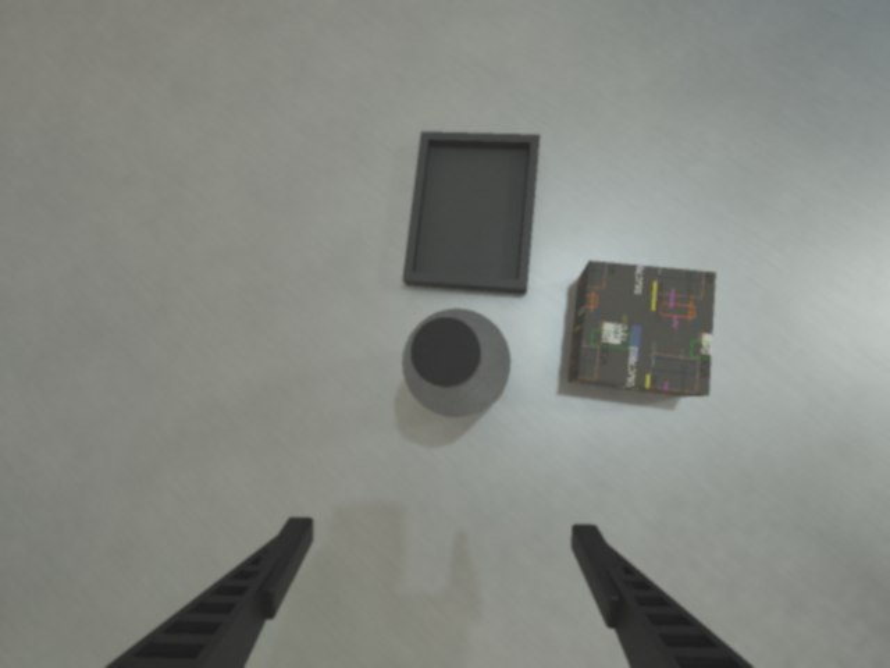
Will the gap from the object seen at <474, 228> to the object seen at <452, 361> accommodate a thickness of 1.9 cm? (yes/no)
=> yes
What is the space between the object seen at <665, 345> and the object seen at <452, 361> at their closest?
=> about 4.4 cm
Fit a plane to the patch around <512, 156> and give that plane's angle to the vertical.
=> about 88 degrees
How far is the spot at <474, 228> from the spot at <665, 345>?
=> about 16.3 cm
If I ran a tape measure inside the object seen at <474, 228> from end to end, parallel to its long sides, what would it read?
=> about 11.0 cm
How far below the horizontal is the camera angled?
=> about 79 degrees
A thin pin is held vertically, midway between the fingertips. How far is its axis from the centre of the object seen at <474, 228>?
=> about 18.4 cm
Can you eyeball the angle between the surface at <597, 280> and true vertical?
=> about 90 degrees
